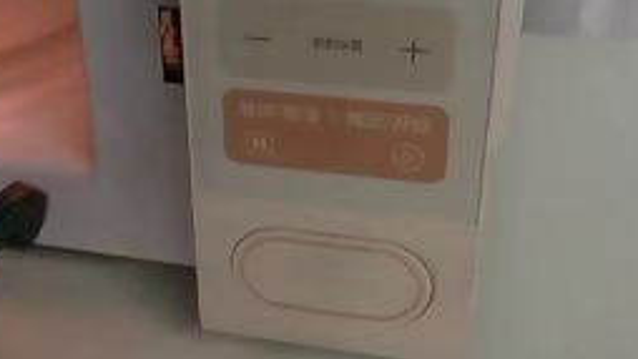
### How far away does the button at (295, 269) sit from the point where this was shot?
Depth: 28.1 cm.

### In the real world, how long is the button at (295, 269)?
About 5.6 cm, I think.

